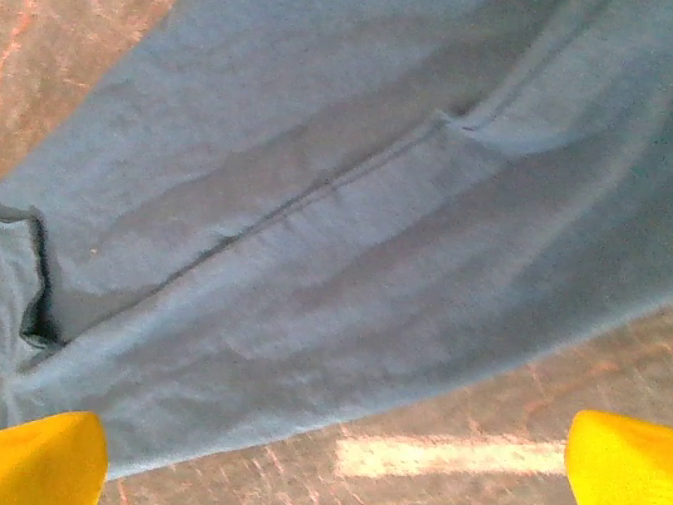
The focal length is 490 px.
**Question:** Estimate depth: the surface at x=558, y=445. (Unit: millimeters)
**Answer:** about 178 millimeters

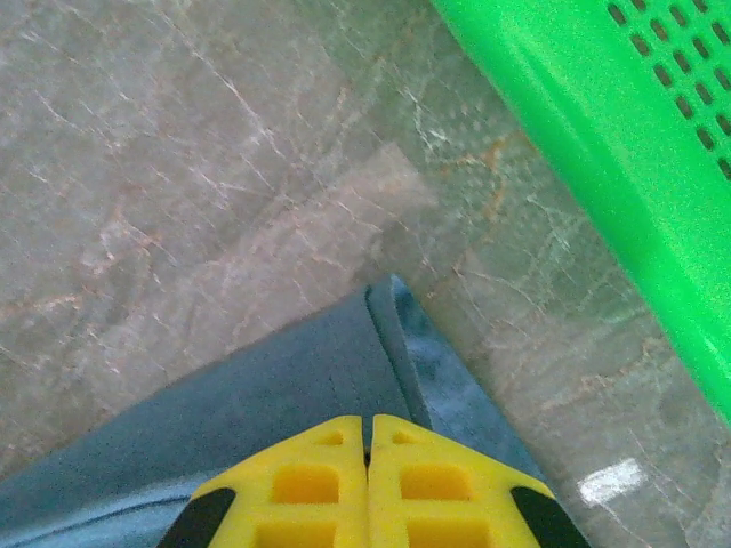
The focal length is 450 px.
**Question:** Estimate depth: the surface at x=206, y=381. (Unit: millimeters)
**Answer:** about 165 millimeters

